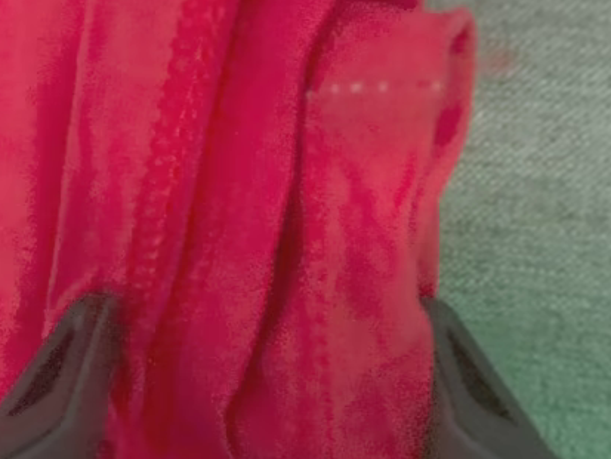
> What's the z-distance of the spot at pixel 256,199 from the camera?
It's about 88 millimeters away.
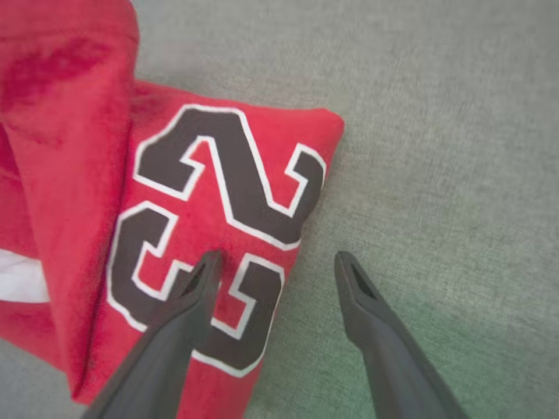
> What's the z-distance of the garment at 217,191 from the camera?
It's about 107 millimeters away.
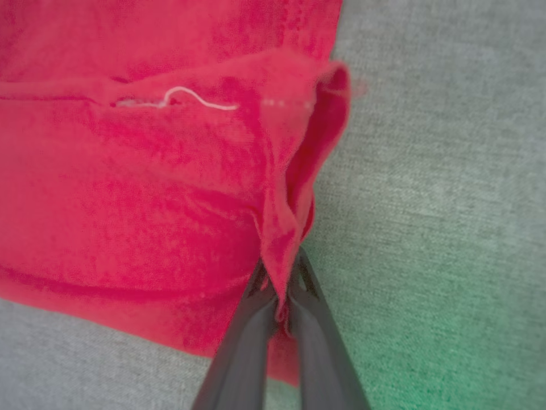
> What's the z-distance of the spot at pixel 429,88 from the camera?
It's about 86 millimeters away.
